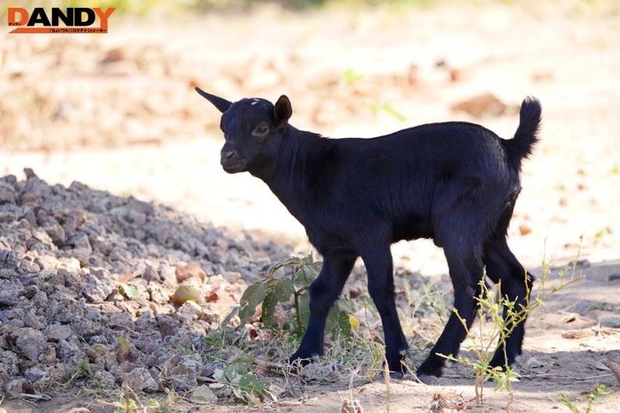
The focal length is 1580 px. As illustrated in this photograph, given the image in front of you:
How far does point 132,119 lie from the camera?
25.7 m

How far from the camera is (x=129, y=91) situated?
26.1m

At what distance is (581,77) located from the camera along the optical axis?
28.4 metres

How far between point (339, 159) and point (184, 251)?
156 inches

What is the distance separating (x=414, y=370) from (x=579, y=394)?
154 centimetres

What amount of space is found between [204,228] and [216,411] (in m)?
6.76

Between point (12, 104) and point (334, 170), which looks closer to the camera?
point (334, 170)

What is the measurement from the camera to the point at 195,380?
909cm

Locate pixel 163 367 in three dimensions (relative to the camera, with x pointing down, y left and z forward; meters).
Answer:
(0.94, 0.86, 9.22)

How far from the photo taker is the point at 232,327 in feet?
36.0

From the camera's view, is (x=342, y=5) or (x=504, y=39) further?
(x=342, y=5)

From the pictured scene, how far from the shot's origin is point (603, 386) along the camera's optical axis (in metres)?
7.22

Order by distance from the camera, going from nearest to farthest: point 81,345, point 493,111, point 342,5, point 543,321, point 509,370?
point 509,370, point 81,345, point 543,321, point 493,111, point 342,5

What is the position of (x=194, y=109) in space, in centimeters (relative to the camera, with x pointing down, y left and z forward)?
(-162, 192, 2639)

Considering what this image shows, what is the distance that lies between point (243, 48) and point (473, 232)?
25.4 m

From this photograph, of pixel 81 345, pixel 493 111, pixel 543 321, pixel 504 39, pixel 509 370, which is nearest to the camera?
pixel 509 370

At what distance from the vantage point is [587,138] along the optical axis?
71.5ft

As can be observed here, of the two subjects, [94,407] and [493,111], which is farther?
[493,111]

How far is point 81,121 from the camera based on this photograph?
25297 millimetres

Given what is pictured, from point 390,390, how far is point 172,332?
246 cm

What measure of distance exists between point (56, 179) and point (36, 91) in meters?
5.81

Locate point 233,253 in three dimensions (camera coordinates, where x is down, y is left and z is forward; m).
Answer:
(0.42, 0.68, 14.14)

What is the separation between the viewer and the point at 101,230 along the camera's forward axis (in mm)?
13008
